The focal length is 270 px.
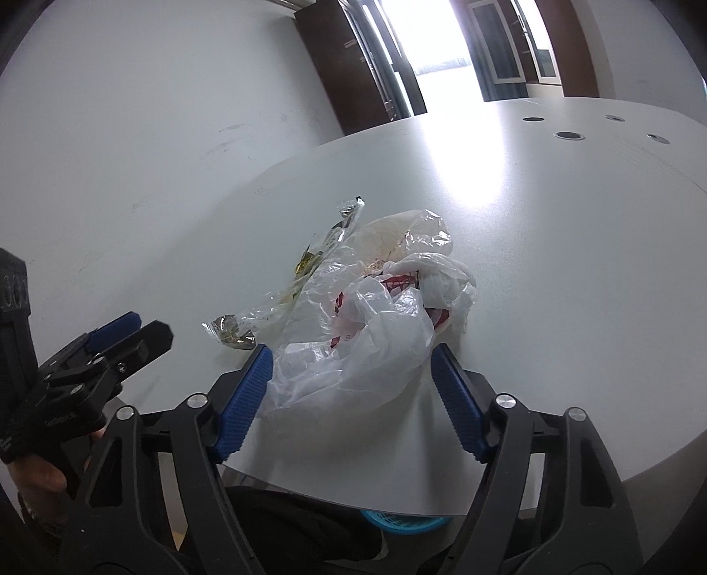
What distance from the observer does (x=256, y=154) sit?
1168mm

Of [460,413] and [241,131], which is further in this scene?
[241,131]

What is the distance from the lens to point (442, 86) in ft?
8.19

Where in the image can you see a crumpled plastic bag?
(366, 335)

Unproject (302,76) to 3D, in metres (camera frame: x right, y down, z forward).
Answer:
(-0.372, -1.545, 1.614)

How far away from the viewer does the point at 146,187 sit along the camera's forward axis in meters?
0.65

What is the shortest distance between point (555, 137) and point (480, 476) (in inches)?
20.45

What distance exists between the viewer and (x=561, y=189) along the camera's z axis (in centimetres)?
21.5

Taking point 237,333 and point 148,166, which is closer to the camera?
point 237,333

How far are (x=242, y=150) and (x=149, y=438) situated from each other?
50.94 inches

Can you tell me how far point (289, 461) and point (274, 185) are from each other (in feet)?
2.46

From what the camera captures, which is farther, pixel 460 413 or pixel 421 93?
pixel 421 93

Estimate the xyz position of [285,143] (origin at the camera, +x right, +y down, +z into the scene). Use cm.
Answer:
(-38.2, -79.2, 140.6)

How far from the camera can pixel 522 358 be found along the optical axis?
0.12 m

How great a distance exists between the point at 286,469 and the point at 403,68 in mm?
3493

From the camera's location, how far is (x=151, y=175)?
66.6 centimetres

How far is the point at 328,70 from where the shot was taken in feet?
5.96

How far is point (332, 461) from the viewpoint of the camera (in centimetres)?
11.3
